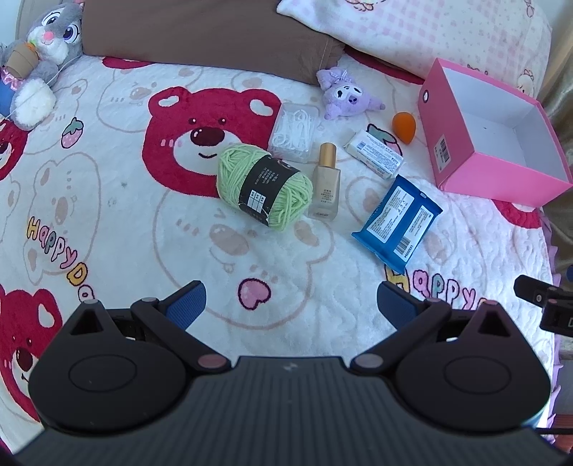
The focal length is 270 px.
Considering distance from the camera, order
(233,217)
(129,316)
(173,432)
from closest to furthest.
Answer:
1. (173,432)
2. (129,316)
3. (233,217)

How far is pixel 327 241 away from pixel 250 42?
0.364 meters

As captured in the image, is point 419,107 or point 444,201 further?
point 419,107

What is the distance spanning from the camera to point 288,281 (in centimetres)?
31.1

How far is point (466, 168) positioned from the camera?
0.992 ft

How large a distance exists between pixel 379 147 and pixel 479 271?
9.57 inches

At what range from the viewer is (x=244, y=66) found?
425mm

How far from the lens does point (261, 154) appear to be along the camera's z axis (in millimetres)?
306

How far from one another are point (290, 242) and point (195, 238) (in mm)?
121

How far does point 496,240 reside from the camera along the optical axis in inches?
13.47

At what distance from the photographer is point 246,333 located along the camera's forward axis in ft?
0.933

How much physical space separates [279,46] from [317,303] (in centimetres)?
41.4

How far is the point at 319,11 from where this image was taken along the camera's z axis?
13.81 inches

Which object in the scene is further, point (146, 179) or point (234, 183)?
point (146, 179)

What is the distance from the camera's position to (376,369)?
57 millimetres

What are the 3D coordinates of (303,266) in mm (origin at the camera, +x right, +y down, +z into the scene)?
(17, 54, 319)

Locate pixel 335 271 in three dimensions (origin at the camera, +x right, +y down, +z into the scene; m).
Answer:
(0.055, 0.060, 0.318)

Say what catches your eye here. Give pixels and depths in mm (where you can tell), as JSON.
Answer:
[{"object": "brown pillow", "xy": [201, 32], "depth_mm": 386}, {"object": "empty pink box", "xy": [462, 157], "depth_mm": 298}, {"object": "bear-print blanket", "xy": [118, 222], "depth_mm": 324}, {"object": "grey bunny plush", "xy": [39, 60]}, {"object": "green yarn ball", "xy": [263, 184], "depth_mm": 288}, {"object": "pink checked pillow", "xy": [411, 32], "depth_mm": 363}]
